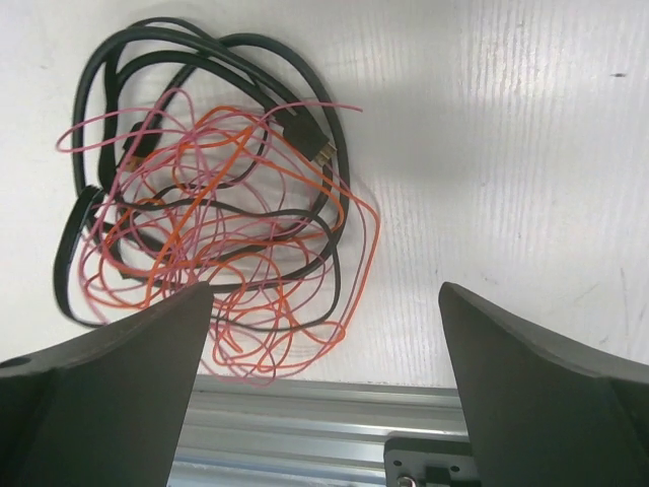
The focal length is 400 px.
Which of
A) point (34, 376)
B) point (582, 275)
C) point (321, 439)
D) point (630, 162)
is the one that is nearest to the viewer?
point (34, 376)

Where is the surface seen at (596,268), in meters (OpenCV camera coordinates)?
(0.142, 0.010, 0.205)

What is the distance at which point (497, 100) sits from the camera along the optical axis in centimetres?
18.2

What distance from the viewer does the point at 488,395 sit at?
105mm

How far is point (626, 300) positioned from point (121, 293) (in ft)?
1.05

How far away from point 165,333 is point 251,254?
129mm

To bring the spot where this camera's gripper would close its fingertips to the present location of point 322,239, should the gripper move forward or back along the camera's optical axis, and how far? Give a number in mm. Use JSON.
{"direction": "forward", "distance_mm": 82}

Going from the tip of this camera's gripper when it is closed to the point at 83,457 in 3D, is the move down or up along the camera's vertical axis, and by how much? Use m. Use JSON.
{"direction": "down", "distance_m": 0.022}

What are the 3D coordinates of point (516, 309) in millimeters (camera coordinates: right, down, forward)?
(109, 35, 225)

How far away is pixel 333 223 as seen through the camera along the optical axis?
0.741 ft

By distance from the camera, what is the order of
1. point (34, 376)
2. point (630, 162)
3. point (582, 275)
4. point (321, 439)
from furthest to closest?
1. point (321, 439)
2. point (582, 275)
3. point (630, 162)
4. point (34, 376)

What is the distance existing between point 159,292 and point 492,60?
0.23 metres

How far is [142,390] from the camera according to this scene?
9.6cm

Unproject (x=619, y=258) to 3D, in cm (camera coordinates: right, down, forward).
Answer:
(15.0, 0.5, 20.1)

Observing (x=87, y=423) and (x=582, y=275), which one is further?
(x=582, y=275)

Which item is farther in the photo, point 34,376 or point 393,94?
point 393,94

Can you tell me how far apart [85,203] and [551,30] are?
0.24m

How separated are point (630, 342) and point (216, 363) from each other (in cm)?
26.7

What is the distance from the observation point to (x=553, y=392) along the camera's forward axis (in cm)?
7.5

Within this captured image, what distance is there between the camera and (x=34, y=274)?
0.30 m

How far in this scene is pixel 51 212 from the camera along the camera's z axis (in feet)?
0.88

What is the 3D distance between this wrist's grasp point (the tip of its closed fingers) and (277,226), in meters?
0.09

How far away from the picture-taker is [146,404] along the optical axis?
0.323 feet

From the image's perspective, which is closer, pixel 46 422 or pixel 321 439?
pixel 46 422

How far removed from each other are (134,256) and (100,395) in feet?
0.69

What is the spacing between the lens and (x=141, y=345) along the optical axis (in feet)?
0.31

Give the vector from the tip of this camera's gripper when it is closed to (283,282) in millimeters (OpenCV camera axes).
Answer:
(-24, 2, 85)
